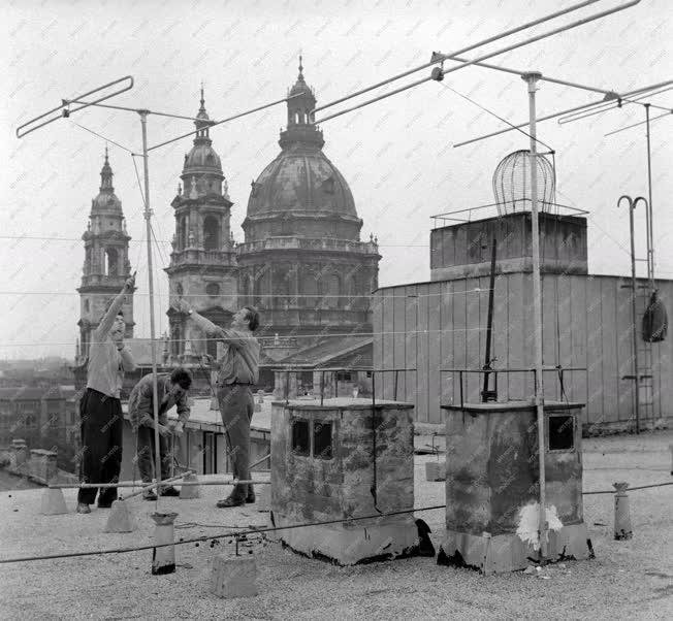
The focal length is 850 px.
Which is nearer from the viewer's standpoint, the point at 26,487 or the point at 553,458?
the point at 553,458

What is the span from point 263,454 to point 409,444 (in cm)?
1618

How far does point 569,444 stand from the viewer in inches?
356

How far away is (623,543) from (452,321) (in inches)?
622

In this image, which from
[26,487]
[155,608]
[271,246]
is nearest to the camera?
[155,608]

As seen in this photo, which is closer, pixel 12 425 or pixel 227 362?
pixel 227 362

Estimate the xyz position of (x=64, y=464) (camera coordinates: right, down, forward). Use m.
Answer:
(-16.89, 9.58, 52.66)

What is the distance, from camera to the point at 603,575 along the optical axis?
8.51 m

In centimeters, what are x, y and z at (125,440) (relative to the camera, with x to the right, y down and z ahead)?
(-795, 492, 3194)

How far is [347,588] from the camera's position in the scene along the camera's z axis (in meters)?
8.12

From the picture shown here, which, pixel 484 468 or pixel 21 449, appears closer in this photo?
pixel 484 468

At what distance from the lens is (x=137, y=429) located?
41.1 ft

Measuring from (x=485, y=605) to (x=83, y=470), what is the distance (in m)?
6.52

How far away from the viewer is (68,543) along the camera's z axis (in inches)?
393

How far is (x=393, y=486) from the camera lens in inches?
368

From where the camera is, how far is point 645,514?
39.2 feet

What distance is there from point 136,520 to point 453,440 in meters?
4.78

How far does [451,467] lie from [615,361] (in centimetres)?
1814

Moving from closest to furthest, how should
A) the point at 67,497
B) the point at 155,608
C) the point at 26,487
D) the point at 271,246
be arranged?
the point at 155,608 < the point at 67,497 < the point at 26,487 < the point at 271,246

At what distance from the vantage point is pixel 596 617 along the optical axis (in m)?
7.22

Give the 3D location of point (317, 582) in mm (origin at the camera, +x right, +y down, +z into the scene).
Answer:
(-188, 2676, 8344)

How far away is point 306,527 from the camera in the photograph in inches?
368

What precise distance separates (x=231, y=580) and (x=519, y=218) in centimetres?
1874
